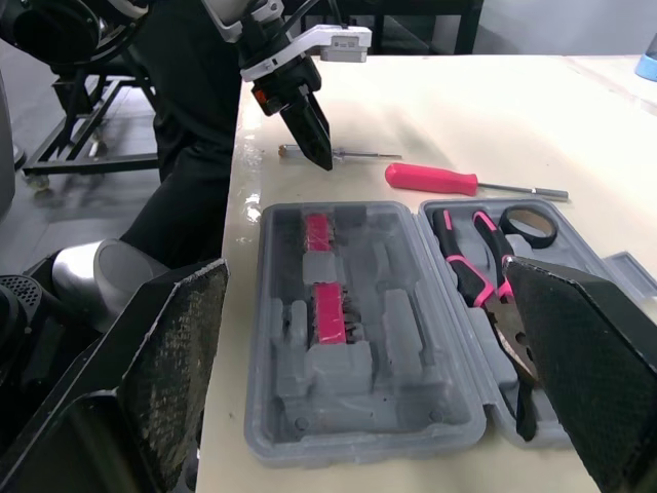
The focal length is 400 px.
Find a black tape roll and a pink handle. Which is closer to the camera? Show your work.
Black tape roll: pixel (518, 215), depth ≈ 32.4 cm
Pink handle: pixel (412, 177), depth ≈ 36.6 cm
Comparison: 32.4 < 36.6
Closer to the camera: black tape roll
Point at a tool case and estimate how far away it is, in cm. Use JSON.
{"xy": [414, 390], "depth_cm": 21.5}
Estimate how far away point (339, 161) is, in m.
0.415
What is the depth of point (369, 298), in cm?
26.3
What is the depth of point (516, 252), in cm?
28.8
